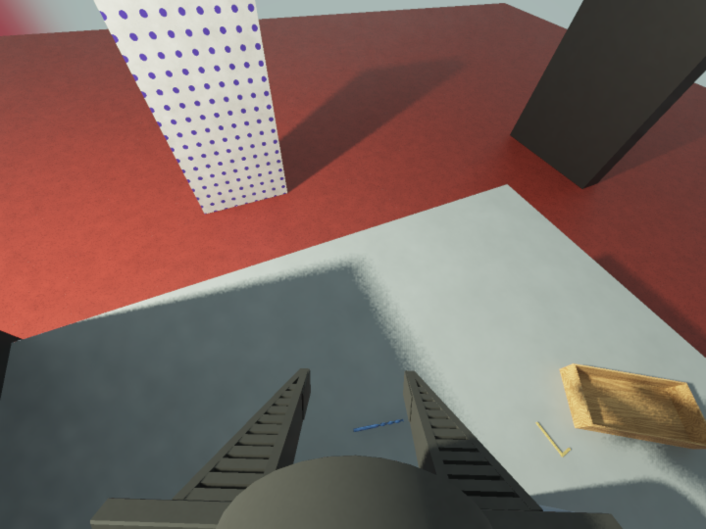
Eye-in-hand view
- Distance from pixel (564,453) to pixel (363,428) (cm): 24
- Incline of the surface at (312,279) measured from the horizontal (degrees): 0
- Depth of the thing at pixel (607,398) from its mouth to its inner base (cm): 3
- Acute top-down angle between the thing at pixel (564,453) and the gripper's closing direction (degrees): 60
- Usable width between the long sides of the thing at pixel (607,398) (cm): 7
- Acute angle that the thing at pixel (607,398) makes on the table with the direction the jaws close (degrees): 7
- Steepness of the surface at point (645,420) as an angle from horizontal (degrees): 0
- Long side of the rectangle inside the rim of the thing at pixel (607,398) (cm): 14
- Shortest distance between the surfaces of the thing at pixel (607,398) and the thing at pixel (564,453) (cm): 3
